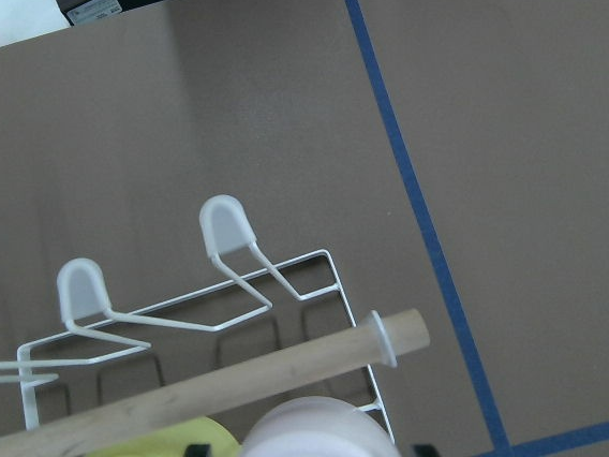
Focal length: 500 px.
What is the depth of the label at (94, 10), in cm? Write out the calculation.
Physical size ≈ 5.0 cm
Edge pixels: (72, 21), (117, 0)
Apparent size = √((117 − 72)² + (21 − 0)²) = 50 px
Depth = focal length × physical size ÷ apparent size = 500 × 5.0 ÷ 50 = 50.0 cm
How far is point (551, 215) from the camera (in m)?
0.345
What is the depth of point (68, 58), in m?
0.424
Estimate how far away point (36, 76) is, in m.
0.422
